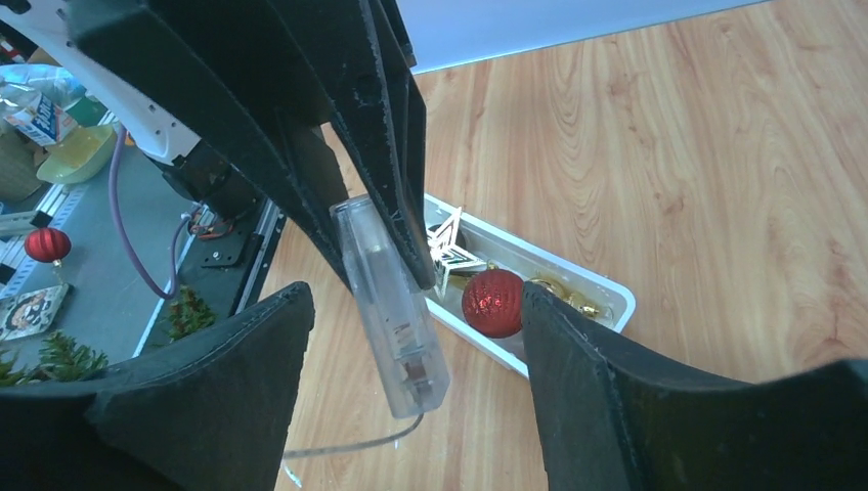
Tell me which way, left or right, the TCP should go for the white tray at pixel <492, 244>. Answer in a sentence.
The lateral correction needed for the white tray is to the right.
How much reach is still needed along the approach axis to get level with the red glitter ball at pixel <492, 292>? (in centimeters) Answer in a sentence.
The forward offset of the red glitter ball at pixel <492, 292> from the gripper's fingertips along the gripper's pointing direction is 11.3 cm.
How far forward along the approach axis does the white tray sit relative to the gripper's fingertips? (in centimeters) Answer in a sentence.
In the pointing direction, the distance still to close between the jaws and the white tray is 18.7 cm.
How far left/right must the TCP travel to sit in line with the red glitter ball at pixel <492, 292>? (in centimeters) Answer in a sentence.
Taken left-right from the claw, the red glitter ball at pixel <492, 292> is located 5.6 cm to the right.
